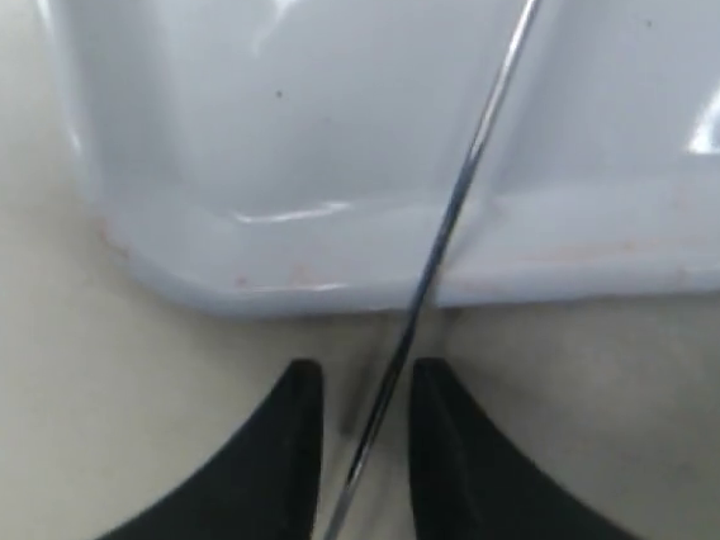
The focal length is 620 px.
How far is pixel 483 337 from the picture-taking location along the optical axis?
0.125 meters

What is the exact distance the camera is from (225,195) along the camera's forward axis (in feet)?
0.413

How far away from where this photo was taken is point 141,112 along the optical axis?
0.122 m

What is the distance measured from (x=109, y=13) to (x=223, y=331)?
6.7 centimetres

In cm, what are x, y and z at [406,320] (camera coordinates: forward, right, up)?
(12.7, 0.9, -1.0)

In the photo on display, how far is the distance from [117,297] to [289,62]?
6.7cm

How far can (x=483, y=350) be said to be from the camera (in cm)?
12.5

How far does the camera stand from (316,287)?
12.0 cm

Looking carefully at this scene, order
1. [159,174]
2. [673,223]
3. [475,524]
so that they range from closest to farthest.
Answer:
[475,524] → [673,223] → [159,174]

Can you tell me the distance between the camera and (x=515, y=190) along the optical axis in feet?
0.367

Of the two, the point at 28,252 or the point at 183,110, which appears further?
the point at 28,252

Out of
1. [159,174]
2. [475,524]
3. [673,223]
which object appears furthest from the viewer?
[159,174]

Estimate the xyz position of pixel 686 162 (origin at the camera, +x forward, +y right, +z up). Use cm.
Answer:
(10.4, 5.5, 1.8)

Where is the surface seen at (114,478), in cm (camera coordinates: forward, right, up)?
(15.8, -6.0, -5.1)

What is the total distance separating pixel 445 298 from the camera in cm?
11.4

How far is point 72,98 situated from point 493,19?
0.256 ft

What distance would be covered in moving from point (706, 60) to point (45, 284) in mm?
141

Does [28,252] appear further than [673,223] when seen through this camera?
Yes

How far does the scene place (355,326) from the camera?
13.1 cm

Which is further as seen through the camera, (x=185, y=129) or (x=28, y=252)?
(x=28, y=252)

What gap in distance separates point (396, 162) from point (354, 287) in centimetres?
2.5

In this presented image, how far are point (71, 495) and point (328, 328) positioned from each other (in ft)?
0.279

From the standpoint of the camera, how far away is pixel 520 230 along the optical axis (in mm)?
111
